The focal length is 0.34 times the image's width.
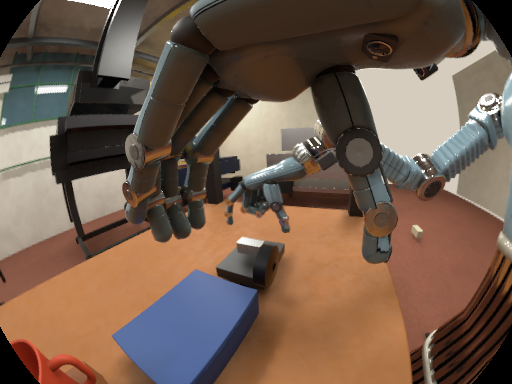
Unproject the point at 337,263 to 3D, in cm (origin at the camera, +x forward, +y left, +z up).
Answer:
(41.0, -22.1, -19.4)

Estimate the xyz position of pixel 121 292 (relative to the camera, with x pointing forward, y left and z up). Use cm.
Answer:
(29.0, 33.4, -25.0)

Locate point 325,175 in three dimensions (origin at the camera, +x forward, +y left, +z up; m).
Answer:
(3.151, -1.332, 0.316)

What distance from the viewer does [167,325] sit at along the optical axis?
0.582ft

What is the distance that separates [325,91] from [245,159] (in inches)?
230.33

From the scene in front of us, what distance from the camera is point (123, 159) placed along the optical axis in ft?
4.924

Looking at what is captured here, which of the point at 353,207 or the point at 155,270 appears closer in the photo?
the point at 155,270

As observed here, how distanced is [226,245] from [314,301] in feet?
1.104

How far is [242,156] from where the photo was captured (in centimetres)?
583.0

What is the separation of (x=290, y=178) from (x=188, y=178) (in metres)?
0.217

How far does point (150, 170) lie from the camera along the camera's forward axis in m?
0.063

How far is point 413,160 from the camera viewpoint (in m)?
0.285

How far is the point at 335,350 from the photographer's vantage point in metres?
0.176

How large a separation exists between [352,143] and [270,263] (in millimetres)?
286

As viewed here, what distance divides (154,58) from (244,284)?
17.099 feet

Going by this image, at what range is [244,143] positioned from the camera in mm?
5686

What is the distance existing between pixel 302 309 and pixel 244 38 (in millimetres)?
381

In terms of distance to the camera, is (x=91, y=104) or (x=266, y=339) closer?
(x=266, y=339)

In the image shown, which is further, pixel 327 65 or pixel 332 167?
pixel 332 167

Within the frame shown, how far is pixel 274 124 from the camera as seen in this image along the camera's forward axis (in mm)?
5129

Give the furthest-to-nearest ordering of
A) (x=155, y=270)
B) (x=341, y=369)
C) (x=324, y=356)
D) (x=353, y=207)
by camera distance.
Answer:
(x=353, y=207)
(x=155, y=270)
(x=324, y=356)
(x=341, y=369)

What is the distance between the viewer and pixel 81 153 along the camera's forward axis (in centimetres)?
96.2

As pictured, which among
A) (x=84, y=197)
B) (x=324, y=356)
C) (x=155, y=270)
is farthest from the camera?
(x=84, y=197)
